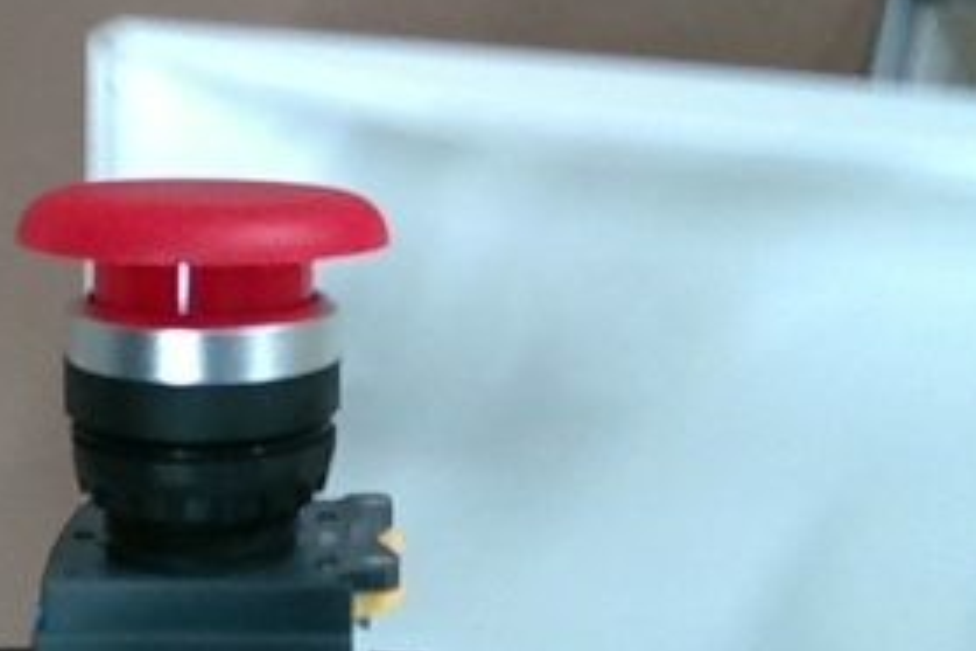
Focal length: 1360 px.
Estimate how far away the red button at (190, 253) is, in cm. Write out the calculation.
True size ≈ 3.3 cm
Edges: (47, 253), (355, 253)
Size in the image = 355 - 47 = 308 px
Distance from the camera = focal length × true size / size in the image = 1360 × 3.3 / 308 = 14.6 cm
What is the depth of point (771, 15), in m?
0.38
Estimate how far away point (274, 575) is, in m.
0.14
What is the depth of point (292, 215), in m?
0.14
